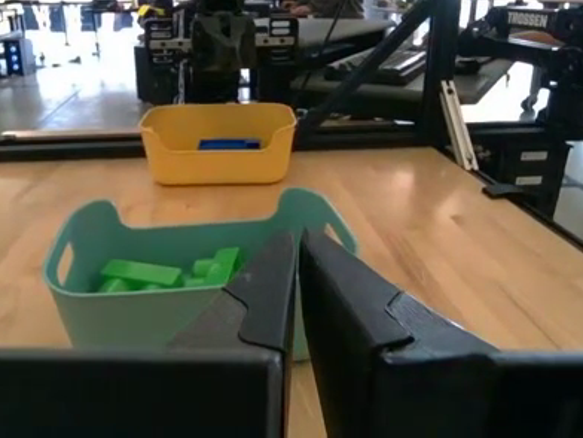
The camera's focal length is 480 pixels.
(1) Which way should the camera pan to bring the green block at [139, 273] to the middle of the frame: right or left?
1: right
2: left
Solution: 2
(2) Which way, left or right, should the robot turn its wrist to bring the yellow bin at [179, 125] to the middle of the picture?
1: left
2: right
Solution: 1
